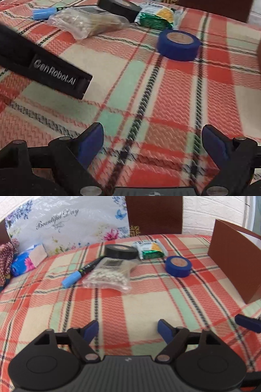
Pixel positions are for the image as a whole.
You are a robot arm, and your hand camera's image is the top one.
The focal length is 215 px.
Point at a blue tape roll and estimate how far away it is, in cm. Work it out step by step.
Position in the image: (178, 44)
Edges: (157, 40), (198, 51)
Size in the image = sqrt((198 - 157)^2 + (51 - 40)^2) = 42 px
Actual size: about 5.4 cm
Distance from the camera = focal length * actual size / size in the image = 215 * 5.4 / 42 = 27.6 cm
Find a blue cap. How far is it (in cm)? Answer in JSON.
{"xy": [45, 13], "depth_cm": 29.8}
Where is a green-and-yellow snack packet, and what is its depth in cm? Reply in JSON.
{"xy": [157, 16], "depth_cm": 31.8}
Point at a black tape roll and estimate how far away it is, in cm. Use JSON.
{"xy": [118, 6], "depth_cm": 31.0}
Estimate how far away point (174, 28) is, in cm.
32.0
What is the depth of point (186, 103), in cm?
19.8
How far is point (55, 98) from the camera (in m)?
0.173
